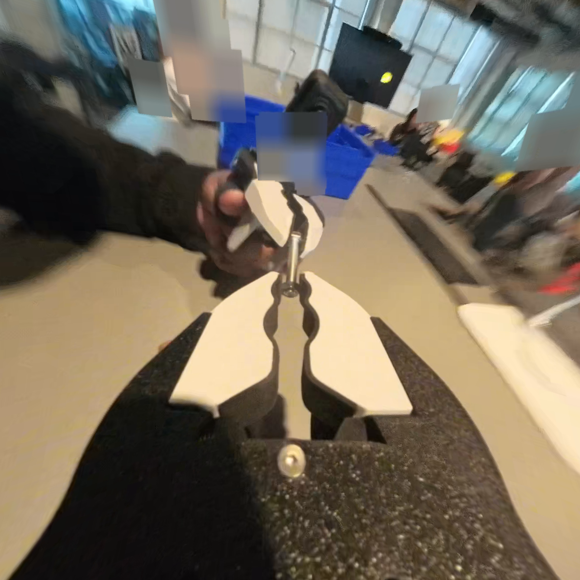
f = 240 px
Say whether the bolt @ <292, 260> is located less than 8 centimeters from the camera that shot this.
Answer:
Nope.
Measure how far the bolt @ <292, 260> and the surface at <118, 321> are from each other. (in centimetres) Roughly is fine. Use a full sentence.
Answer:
The vector from the bolt @ <292, 260> to the surface at <118, 321> has a length of 17 centimeters.
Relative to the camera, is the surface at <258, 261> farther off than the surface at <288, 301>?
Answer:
Nope.
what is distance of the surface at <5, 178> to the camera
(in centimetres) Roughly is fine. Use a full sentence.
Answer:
From the viewpoint of this photo, the surface at <5, 178> is 23 centimeters away.
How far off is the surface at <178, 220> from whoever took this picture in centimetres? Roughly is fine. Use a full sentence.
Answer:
Looking through the camera, the surface at <178, 220> is about 27 centimeters away.
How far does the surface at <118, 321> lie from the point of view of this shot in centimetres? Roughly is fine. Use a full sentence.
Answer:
The distance between the lens and the surface at <118, 321> is 21 centimeters.
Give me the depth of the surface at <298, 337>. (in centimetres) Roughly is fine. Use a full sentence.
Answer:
The camera sees the surface at <298, 337> at a depth of 26 centimeters.
